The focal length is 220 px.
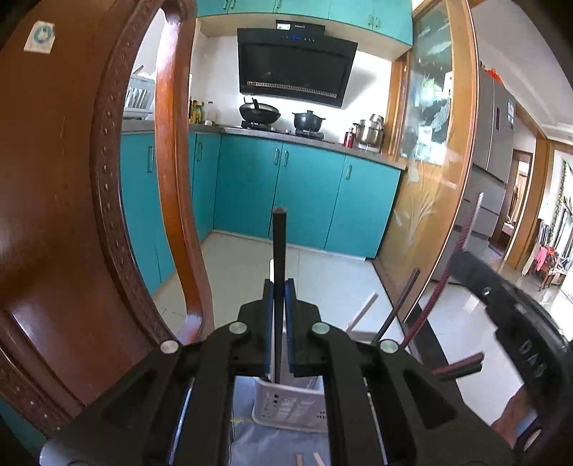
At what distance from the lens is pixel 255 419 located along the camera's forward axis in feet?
0.71

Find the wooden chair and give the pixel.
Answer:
[72,215]

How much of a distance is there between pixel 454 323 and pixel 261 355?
161.7cm

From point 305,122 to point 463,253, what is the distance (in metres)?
1.59

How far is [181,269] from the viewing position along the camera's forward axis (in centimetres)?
26.4

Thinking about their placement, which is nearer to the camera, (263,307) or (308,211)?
(263,307)

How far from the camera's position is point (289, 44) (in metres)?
1.20

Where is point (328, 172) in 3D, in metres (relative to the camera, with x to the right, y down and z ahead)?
(0.337, -0.389, 1.388)

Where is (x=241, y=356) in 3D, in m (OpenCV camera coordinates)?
(-0.012, 0.042, 0.065)

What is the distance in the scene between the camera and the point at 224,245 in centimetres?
151.7

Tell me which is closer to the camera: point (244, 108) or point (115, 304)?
point (115, 304)

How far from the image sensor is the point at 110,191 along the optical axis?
0.393ft

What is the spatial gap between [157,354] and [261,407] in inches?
8.01

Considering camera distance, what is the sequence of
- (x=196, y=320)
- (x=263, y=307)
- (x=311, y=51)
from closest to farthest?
(x=263, y=307) < (x=196, y=320) < (x=311, y=51)

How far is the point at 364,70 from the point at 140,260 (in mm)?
2182

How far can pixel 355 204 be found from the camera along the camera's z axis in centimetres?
145.1

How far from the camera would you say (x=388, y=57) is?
4.404 feet

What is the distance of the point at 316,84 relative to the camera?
4.849 ft

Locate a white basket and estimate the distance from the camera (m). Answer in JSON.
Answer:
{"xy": [287, 405], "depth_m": 0.175}
